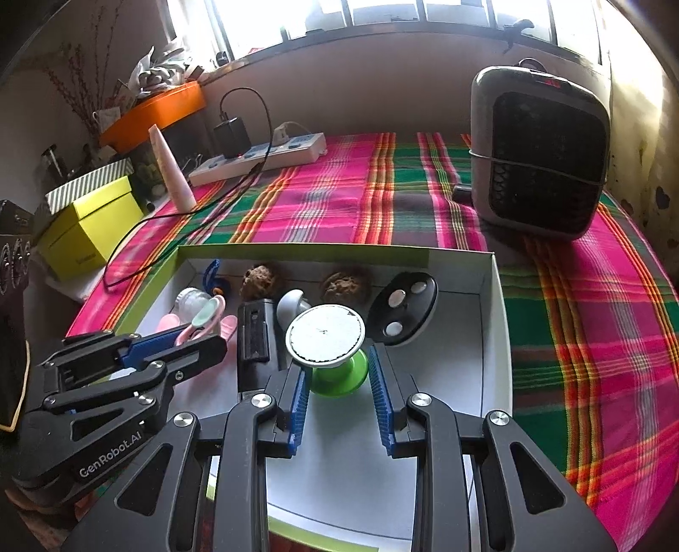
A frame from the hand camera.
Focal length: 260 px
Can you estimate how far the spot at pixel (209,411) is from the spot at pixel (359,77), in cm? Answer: 53.9 centimetres
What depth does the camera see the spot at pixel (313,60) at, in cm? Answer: 36.6 centimetres
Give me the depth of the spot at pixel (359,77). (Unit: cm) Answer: 37.4 centimetres
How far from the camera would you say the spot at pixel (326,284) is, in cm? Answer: 14.9 centimetres
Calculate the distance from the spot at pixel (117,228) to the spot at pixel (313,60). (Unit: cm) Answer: 48.7 centimetres
